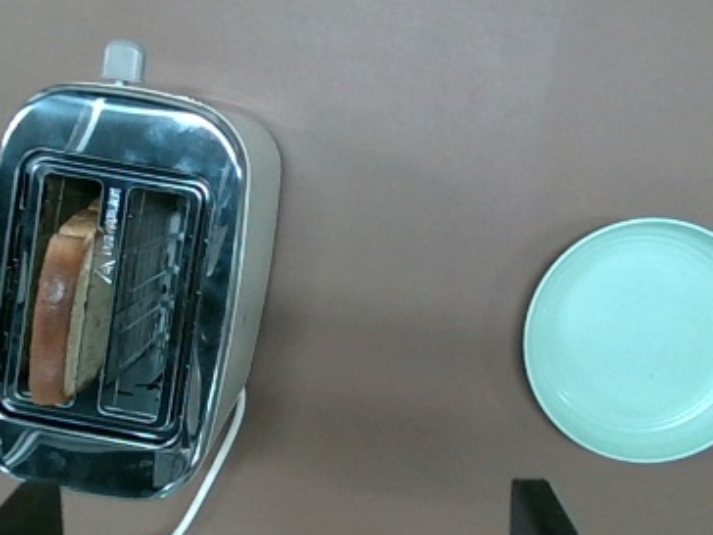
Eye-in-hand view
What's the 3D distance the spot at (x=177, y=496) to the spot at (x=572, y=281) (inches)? 15.0
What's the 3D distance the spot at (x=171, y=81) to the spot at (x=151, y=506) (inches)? 14.3
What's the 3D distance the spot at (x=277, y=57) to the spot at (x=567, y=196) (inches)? 10.3
